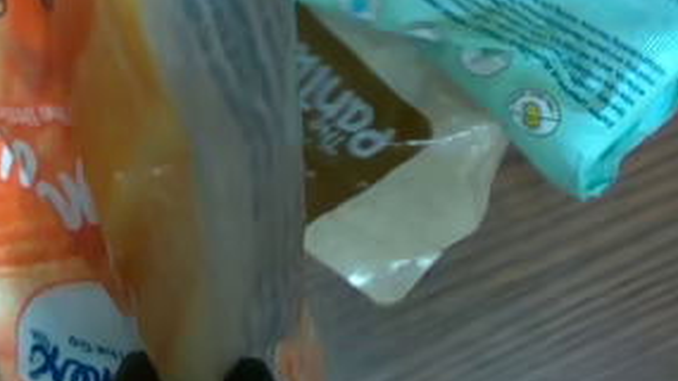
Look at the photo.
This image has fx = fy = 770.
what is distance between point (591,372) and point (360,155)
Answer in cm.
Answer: Straight line: 11.9 centimeters.
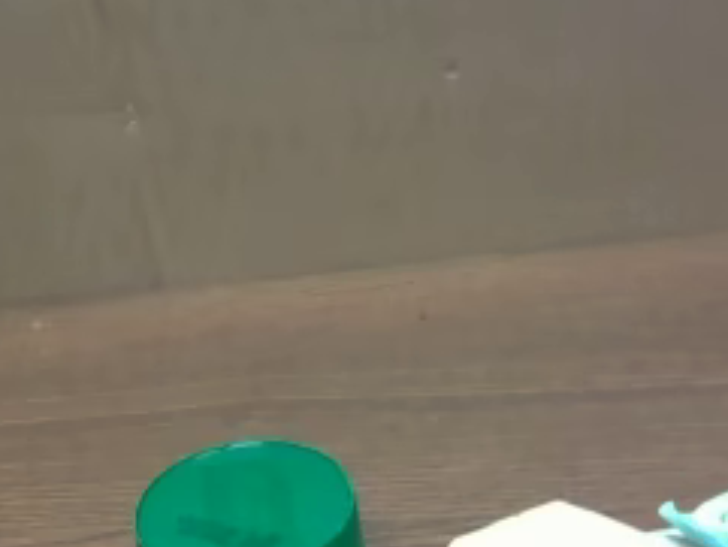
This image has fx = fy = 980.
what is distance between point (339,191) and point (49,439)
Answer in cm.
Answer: Straight line: 24.2 centimeters.
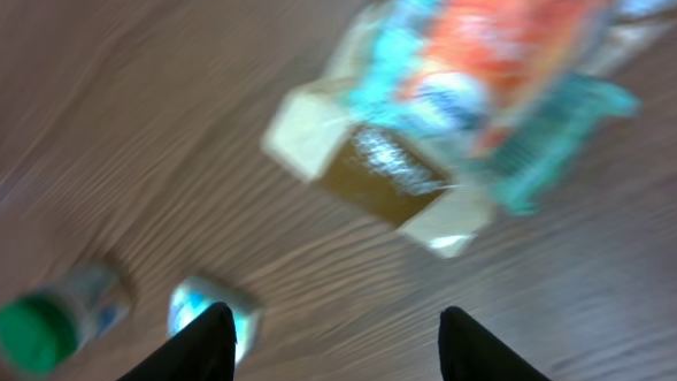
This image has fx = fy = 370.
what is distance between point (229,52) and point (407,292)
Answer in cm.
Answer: Straight line: 22.3 centimeters.
